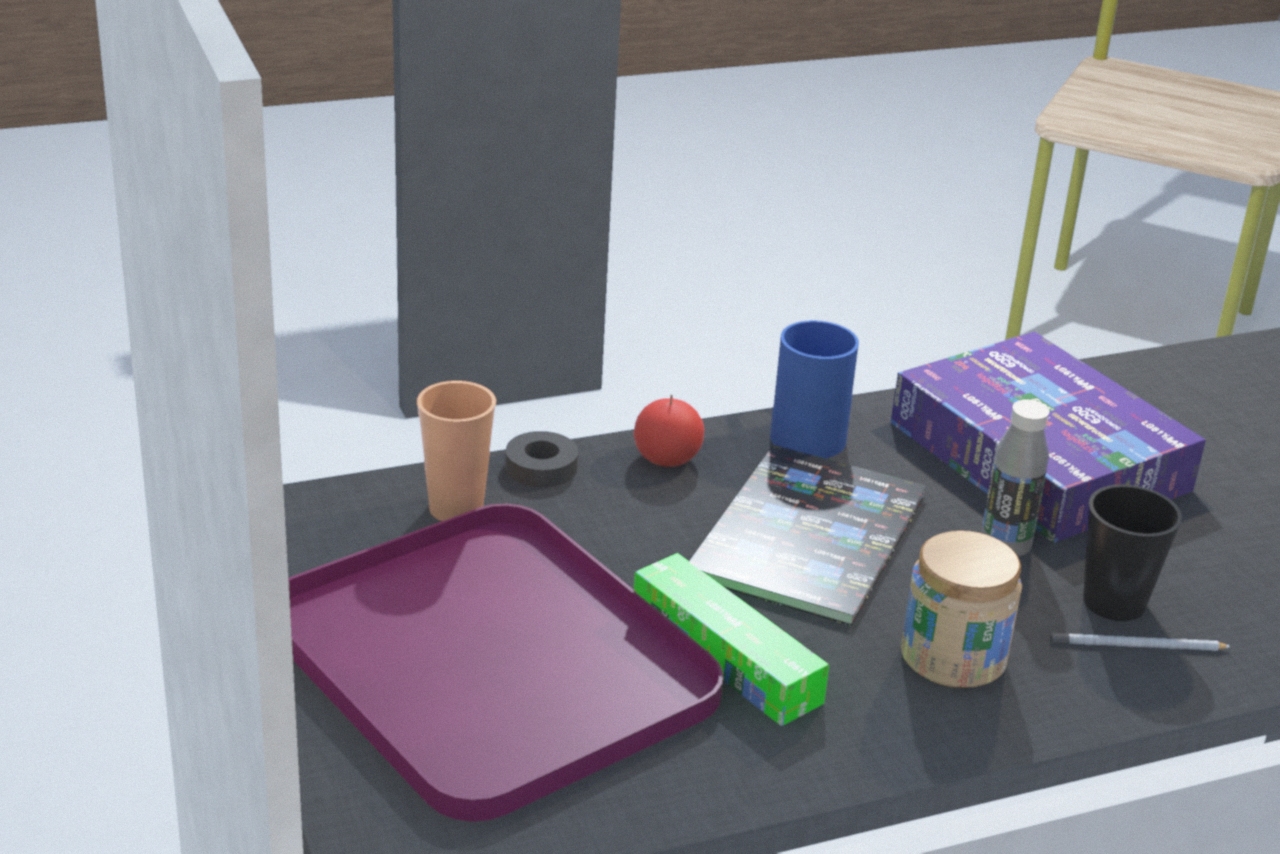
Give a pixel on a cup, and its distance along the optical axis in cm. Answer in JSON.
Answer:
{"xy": [456, 445], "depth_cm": 161.7}

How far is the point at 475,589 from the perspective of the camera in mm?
1583

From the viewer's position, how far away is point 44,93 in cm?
429.3

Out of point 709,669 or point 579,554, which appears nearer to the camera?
point 709,669

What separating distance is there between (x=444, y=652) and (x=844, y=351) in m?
0.51

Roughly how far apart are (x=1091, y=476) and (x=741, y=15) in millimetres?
3301

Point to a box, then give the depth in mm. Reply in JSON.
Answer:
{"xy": [1077, 430], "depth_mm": 1746}

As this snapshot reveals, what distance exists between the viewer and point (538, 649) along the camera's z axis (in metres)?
1.52

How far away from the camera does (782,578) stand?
1604mm

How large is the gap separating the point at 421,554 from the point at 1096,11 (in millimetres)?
4008

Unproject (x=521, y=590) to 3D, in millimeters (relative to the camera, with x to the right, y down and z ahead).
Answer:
(-98, 135, 1585)

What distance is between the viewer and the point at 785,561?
1.62m

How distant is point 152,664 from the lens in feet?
9.00

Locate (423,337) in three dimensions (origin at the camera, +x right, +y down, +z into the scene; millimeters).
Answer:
(-369, -153, 3268)

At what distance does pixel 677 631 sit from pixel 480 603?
0.549ft

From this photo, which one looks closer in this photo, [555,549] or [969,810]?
[555,549]

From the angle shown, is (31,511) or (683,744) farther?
(31,511)

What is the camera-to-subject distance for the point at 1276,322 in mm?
3828

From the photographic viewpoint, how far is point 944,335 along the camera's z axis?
3708 millimetres
